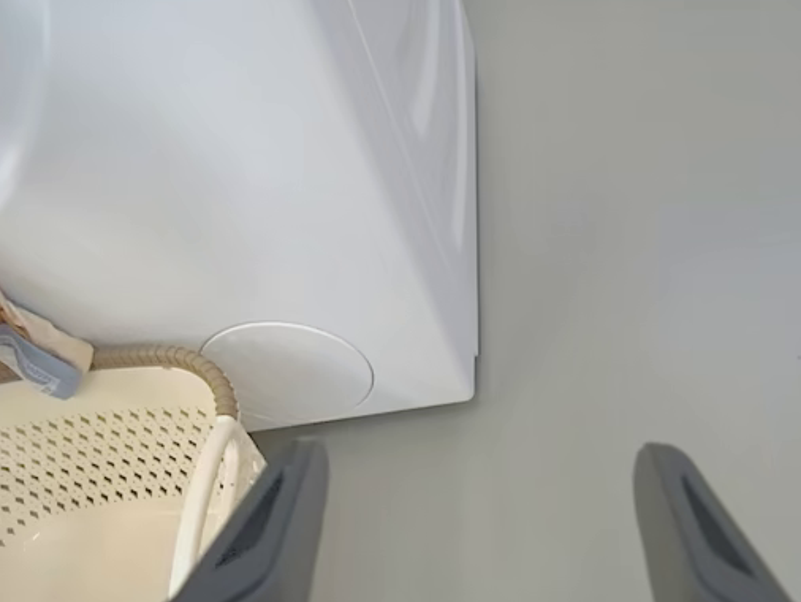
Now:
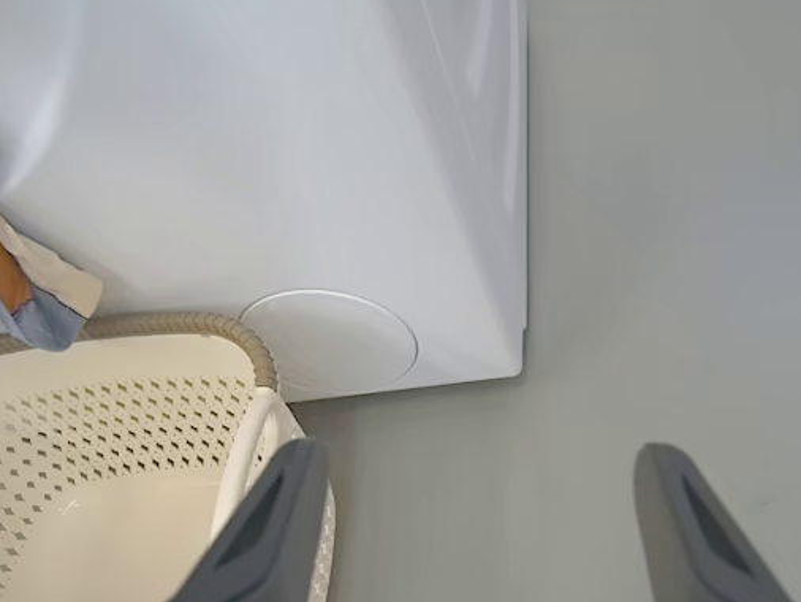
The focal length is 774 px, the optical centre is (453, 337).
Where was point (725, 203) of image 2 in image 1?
[663, 233]
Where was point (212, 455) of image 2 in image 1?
[175, 485]
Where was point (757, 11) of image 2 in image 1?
[691, 51]
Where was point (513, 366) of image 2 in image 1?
[467, 392]
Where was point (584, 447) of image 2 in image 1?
[533, 467]
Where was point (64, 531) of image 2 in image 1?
[27, 564]
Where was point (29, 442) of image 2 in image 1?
out of view
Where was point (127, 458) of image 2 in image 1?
[90, 490]
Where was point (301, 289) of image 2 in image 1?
[258, 322]
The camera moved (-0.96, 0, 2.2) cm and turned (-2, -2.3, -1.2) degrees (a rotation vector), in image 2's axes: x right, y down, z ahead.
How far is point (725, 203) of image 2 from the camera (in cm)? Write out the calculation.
Match in image 1: (663, 233)
Lens distortion: small
Corrected for the turn = (663, 233) rotated by (2, 2.3, 1.2) degrees = (700, 209)
Parallax in x = 700 - 725 = -25 px
Pixels from centre = 700 - 453 = 247 px
Depth = (focal length × move right - pixels from centre × move ahead) / parallax = (774 × (-0.96) - 247 × 2.2) / (-25) = (-743.04 - 543.4) / (-25) = -1286.44 / (-25) = 51.5 cm
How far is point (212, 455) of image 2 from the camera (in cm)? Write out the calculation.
Match in image 1: (175, 485)
Lens distortion: small
Corrected for the turn = (175, 485) rotated by (2, 2.3, 1.2) degrees = (208, 450)
Parallax in y = 450 - 455 = -5 px, too small to triangulate
Estimated depth ≈ 51.0 cm
